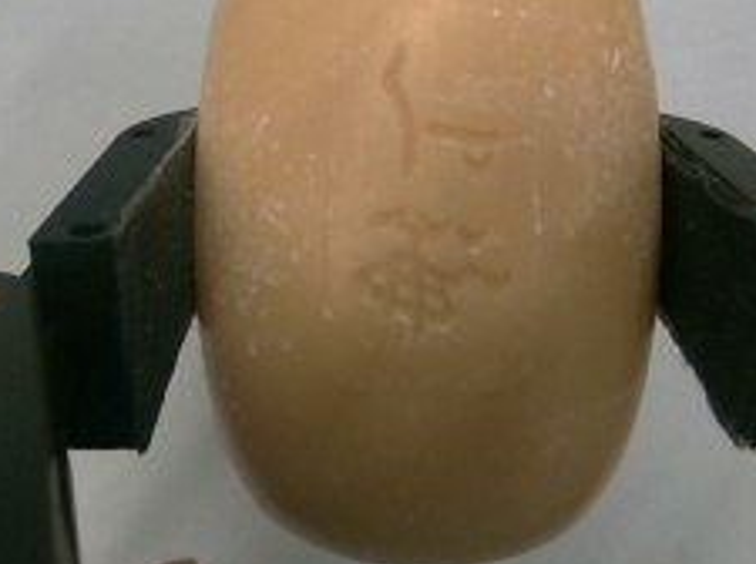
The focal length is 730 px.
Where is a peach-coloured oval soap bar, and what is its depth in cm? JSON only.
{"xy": [428, 142], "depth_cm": 7.3}
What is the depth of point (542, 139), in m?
0.075
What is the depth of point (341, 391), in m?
0.077
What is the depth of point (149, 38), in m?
0.161
